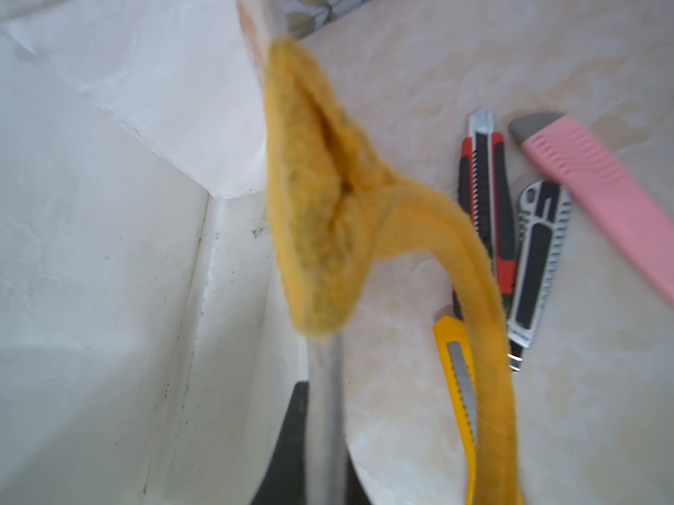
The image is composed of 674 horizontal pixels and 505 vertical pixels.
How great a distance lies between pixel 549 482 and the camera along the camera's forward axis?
8.17 inches

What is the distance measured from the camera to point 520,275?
219 mm

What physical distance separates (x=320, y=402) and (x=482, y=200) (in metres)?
0.210

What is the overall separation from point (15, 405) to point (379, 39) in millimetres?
399

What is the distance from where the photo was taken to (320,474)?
2.43 inches

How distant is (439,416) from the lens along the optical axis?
236 millimetres

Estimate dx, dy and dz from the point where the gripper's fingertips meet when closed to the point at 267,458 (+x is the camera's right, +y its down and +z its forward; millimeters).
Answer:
(-33, 67, 73)

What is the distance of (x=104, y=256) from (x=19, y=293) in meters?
0.043

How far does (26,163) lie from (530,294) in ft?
1.034

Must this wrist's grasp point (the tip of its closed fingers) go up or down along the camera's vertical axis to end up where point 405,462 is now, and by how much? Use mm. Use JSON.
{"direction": "down", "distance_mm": 111}

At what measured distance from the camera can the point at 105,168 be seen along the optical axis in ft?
0.520

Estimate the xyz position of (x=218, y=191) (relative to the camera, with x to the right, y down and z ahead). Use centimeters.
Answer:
(-9.9, -4.8, 22.3)

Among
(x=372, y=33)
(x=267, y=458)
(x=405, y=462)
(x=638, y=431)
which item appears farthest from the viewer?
(x=372, y=33)

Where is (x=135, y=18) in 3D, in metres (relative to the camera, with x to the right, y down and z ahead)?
(-0.080, -0.087, 0.101)

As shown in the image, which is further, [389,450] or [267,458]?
[389,450]

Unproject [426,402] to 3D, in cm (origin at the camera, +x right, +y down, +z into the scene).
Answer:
(7.0, 11.3, 24.1)

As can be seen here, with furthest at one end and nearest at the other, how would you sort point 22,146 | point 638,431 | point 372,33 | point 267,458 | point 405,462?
point 372,33 → point 405,462 → point 638,431 → point 267,458 → point 22,146

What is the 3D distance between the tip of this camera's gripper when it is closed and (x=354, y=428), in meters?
0.191

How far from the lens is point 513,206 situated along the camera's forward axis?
23.5 centimetres

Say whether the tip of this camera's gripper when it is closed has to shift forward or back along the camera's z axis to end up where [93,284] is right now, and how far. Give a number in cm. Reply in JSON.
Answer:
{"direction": "forward", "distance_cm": 7.0}

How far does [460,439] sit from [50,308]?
0.288 m

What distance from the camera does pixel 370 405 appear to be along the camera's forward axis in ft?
0.840

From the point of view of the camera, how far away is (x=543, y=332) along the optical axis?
21.9 cm

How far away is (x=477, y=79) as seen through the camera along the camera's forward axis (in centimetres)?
26.0

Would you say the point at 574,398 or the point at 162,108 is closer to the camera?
the point at 162,108

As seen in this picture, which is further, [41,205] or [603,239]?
[603,239]

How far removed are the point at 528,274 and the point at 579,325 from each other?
43mm
